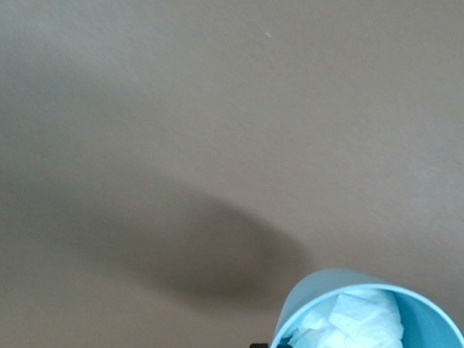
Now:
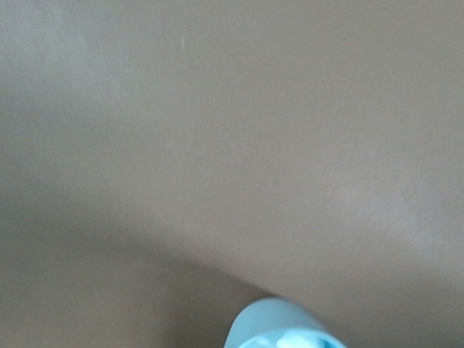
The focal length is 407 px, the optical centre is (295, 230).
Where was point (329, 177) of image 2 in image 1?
[406, 160]
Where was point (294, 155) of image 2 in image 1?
[373, 140]
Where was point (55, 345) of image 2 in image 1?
[161, 322]
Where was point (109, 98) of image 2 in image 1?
[201, 95]
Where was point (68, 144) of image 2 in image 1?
[165, 140]
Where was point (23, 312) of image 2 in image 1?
[132, 295]
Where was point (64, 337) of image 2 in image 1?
[168, 315]
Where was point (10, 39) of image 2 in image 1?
[111, 44]
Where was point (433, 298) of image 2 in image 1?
out of view
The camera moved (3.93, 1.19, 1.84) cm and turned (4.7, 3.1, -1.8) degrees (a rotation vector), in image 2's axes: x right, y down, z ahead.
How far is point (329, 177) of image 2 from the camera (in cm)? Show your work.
Match in image 1: (406, 160)
Lens distortion: small
Corrected for the turn = (406, 160) rotated by (-4.7, -3.1, 1.8) degrees = (383, 198)
Shift in x = 383 − 329 = 54 px
Pixels from centre = 383 − 295 = 88 px
Depth = (focal length × move right − pixels from centre × move ahead) / shift = (407 × 3.93 − 88 × 1.84) / 54 = (1599.51 − 161.92) / 54 = 1437.59 / 54 = 26.6 cm
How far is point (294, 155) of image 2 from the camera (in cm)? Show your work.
Match in image 1: (373, 140)
Lens distortion: small
Corrected for the turn = (373, 140) rotated by (-4.7, -3.1, 1.8) degrees = (352, 177)
Shift in x = 352 − 294 = 58 px
Pixels from centre = 352 − 295 = 57 px
Depth = (focal length × move right − pixels from centre × move ahead) / shift = (407 × 3.93 − 57 × 1.84) / 58 = (1599.51 − 104.88) / 58 = 1494.63 / 58 = 25.8 cm
